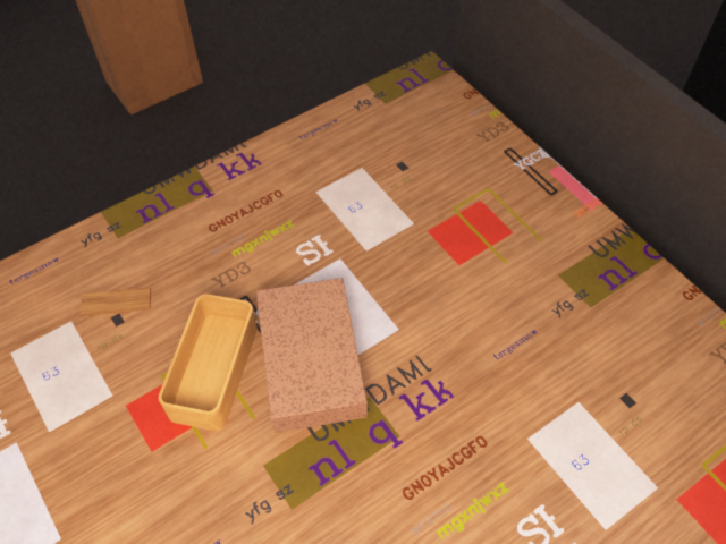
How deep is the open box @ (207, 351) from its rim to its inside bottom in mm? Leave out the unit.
36

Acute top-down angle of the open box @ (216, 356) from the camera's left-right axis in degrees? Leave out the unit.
78

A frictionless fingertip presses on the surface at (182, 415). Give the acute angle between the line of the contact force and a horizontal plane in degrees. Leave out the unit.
0

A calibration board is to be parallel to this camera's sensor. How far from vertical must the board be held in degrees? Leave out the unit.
56

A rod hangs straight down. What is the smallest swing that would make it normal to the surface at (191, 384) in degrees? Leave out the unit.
0

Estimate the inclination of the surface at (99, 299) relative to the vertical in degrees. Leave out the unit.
90

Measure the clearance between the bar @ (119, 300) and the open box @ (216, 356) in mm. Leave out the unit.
57

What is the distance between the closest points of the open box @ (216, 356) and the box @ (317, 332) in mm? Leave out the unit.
5

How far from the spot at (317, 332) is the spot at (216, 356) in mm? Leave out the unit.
106

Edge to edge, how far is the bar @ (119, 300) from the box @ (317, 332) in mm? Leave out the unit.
113

